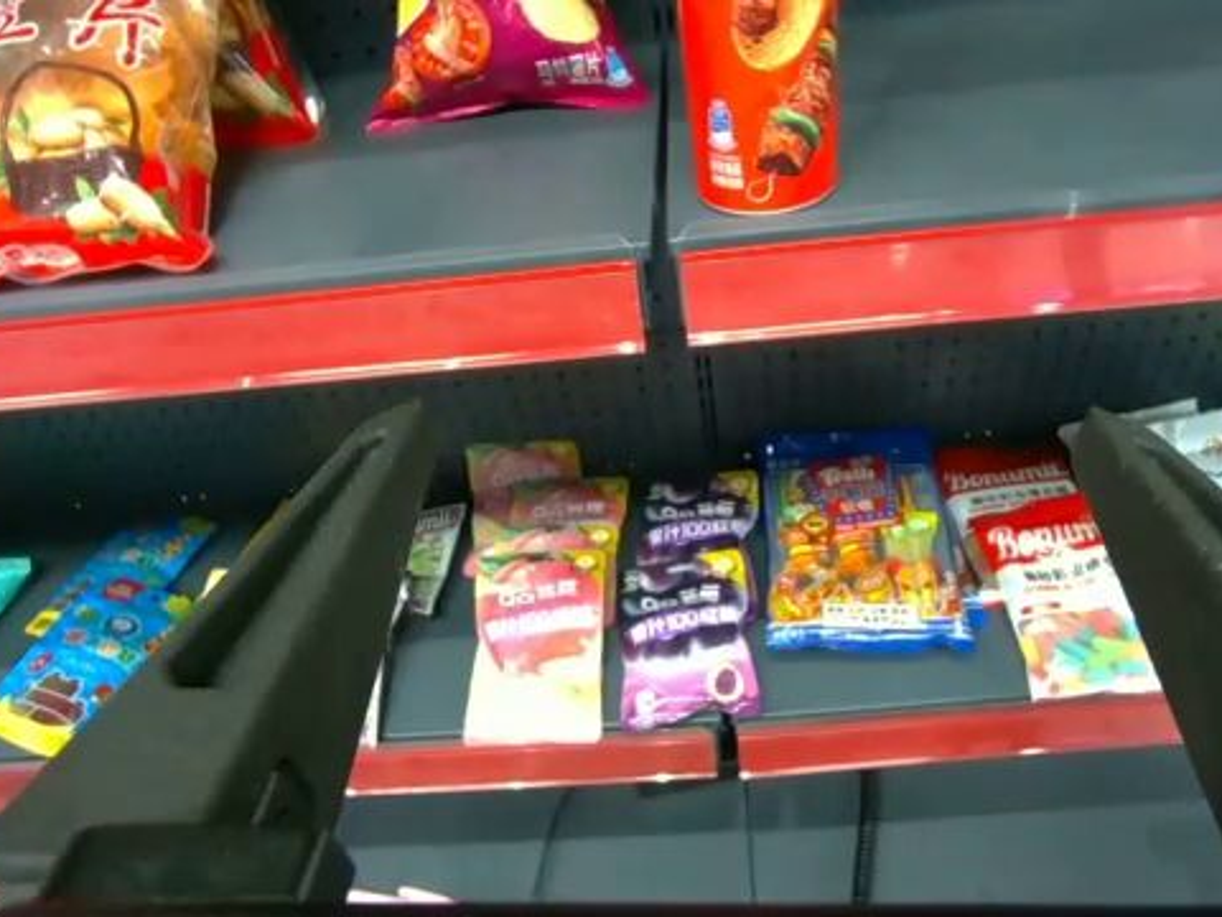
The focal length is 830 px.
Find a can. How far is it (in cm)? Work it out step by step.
Location: (757, 42)
Edge pixels: (688, 106), (836, 106)
Size in pixels = 836 - 688 = 148 px
Real size ≈ 6.2 cm
Depth = focal length · real size / size in pixels = 830 · 6.2 / 148 = 34.8 cm
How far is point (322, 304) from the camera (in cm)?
35.7
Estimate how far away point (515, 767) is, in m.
0.64
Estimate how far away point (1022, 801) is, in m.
0.96
